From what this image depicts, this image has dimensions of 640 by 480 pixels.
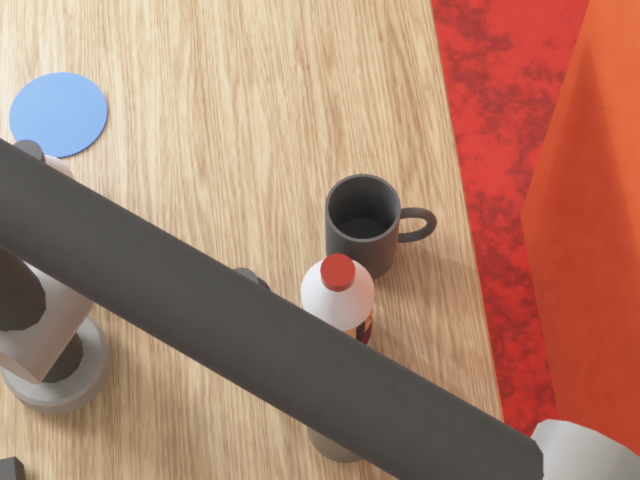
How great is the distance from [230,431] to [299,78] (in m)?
0.390

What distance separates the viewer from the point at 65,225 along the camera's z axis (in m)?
0.701

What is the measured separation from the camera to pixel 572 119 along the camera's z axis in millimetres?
1637

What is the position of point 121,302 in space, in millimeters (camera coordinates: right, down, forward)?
(-116, 36, 700)

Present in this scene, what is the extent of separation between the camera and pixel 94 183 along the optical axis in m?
1.230

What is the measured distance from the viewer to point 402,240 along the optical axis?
1171mm

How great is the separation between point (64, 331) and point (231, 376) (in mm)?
366

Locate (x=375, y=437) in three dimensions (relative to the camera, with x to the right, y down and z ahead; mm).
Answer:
(31, 111, 672)

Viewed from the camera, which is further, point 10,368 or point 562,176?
point 562,176

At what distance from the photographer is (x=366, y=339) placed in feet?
3.681

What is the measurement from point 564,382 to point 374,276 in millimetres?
769

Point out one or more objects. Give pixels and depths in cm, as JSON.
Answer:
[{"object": "coaster", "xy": [59, 113], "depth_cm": 126.0}]

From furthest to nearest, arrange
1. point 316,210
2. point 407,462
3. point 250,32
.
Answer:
point 250,32, point 316,210, point 407,462

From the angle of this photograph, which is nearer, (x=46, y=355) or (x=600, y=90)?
(x=46, y=355)

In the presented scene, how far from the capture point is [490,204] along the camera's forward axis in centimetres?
206.9

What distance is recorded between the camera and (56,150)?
4.073ft

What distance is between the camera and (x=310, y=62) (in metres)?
1.286

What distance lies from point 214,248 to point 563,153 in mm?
693
